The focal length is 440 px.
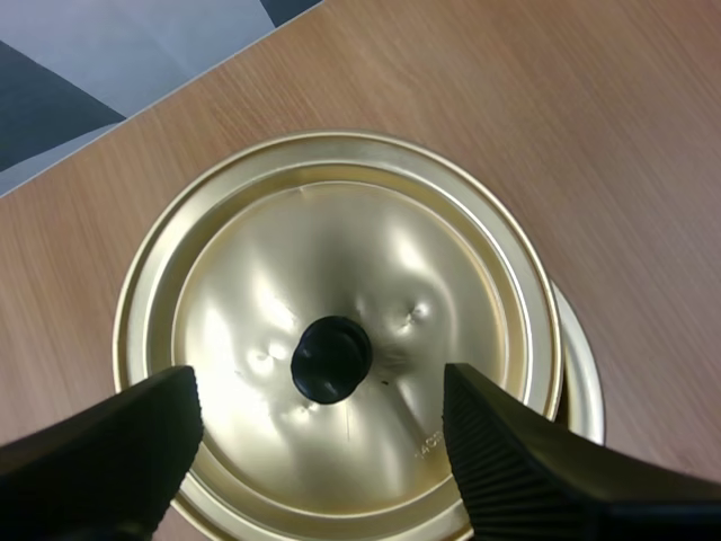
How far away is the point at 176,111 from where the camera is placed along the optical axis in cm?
29.2

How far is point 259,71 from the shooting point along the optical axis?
0.286 m

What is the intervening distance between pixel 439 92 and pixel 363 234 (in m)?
0.132

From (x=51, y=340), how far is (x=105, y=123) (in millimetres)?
188

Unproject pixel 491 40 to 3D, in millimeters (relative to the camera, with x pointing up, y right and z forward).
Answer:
(137, 74, 260)

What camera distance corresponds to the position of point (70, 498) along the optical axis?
0.227 ft

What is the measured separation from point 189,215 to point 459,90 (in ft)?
0.566

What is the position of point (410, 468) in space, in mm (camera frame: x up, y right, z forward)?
(-76, 16, 167)

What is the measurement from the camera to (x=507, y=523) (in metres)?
0.077

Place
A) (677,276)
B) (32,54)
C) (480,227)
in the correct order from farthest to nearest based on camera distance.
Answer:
(32,54) > (677,276) > (480,227)

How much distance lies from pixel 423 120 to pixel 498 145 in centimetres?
4.7

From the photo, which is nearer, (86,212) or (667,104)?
(667,104)

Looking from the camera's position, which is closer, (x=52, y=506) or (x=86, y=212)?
(x=52, y=506)

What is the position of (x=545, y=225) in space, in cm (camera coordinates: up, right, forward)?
(2.4, 9.6, 23.8)

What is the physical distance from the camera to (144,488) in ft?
0.295

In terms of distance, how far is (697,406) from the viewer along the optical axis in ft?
0.691

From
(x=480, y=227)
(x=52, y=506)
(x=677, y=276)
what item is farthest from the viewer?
(x=677, y=276)

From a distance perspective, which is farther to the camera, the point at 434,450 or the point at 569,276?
the point at 569,276

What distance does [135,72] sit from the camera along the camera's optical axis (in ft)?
1.039

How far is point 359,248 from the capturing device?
17.7 centimetres

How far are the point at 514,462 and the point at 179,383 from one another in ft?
0.262

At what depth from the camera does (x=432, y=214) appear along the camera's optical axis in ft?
0.570

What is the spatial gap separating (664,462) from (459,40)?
25.4 centimetres
